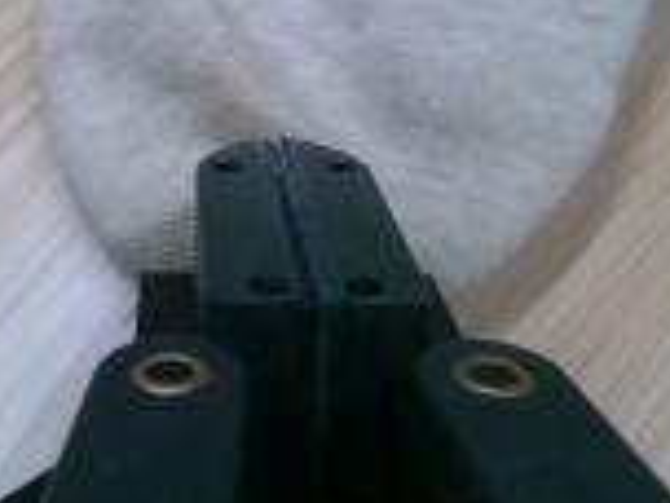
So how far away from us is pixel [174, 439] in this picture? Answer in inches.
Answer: 2.5 inches.
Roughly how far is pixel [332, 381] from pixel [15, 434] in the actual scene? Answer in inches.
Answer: 1.9 inches.
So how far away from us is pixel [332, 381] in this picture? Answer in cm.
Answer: 7.8 centimeters.
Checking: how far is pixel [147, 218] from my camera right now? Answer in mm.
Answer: 101 millimeters.
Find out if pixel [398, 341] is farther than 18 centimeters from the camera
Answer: No.
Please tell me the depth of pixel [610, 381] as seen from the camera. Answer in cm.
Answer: 11.2 centimeters.
